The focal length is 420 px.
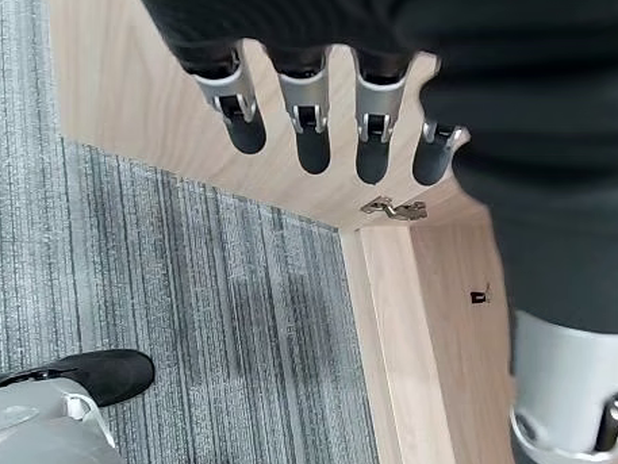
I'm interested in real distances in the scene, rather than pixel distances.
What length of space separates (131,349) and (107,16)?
366 mm

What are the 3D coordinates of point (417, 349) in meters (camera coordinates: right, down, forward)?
(0.178, 0.193, 0.666)

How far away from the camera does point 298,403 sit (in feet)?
2.04

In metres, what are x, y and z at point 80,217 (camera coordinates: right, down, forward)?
(-0.285, -0.016, 0.565)

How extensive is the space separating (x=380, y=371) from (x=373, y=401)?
5.8 cm

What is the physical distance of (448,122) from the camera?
0.226ft

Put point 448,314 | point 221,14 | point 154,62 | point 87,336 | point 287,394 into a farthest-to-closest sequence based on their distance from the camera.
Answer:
point 448,314 → point 287,394 → point 87,336 → point 154,62 → point 221,14

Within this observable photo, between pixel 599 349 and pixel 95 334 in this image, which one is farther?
pixel 95 334

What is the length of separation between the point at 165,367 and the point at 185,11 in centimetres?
54.1

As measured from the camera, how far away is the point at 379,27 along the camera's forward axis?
0.07m

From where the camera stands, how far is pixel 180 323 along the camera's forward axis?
1.901ft

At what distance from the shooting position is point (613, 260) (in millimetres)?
57

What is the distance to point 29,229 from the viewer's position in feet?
1.76

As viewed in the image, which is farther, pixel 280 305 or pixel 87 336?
pixel 280 305

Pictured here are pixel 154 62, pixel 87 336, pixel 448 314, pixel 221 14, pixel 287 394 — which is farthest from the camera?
pixel 448 314

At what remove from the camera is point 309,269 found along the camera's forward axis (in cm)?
69.5

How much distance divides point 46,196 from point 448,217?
22.36 inches

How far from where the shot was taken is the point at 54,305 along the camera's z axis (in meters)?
0.52

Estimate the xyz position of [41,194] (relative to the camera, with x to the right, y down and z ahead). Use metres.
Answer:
(-0.324, -0.043, 0.554)

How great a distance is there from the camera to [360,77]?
5.78 inches

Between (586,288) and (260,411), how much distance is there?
599 mm

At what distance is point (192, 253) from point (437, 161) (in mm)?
509

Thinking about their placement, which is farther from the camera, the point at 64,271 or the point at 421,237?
the point at 421,237
